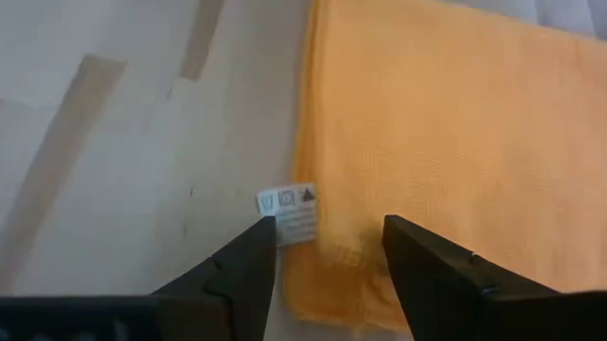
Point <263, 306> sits 8.3 cm from the camera.
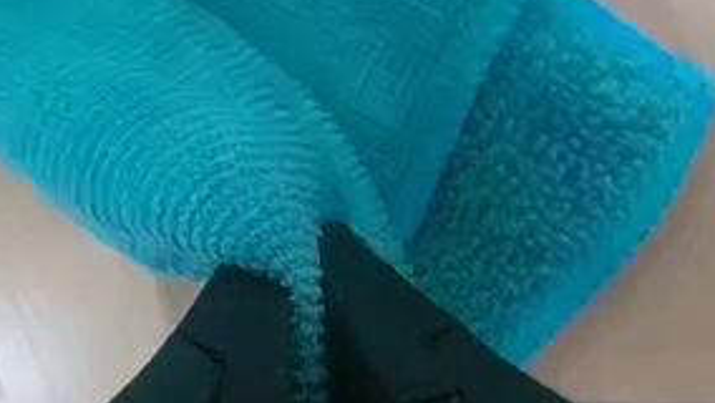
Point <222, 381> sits 6.5 cm from the camera.
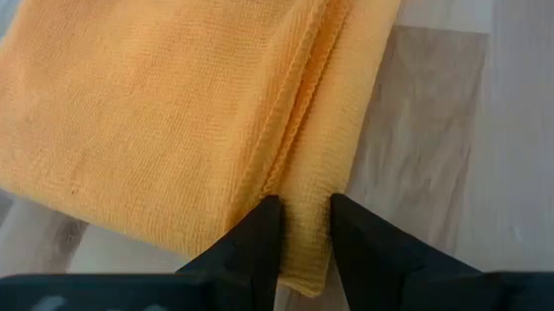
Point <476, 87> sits 11.3 cm from the camera.
